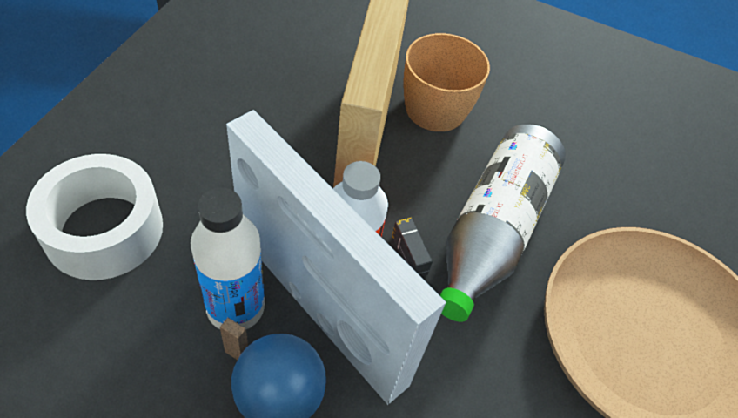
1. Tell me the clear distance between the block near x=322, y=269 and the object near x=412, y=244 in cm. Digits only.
7.3
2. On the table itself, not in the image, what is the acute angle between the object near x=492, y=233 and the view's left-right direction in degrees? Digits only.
62
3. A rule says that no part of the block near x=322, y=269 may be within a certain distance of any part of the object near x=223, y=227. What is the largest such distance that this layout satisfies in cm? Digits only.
2.0
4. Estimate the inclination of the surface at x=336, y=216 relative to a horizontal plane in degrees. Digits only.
0
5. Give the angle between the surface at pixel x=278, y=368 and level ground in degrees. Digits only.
7
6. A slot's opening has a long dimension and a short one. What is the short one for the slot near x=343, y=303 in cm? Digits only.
2.1
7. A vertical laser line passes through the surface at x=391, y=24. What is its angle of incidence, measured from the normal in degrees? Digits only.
0
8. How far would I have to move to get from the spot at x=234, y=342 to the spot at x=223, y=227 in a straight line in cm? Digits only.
11.8
